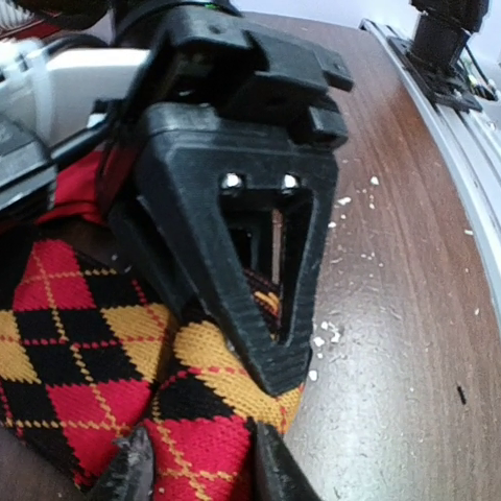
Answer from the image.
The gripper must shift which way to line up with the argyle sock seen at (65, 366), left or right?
left
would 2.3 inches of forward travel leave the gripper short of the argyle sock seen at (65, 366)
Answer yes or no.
No.
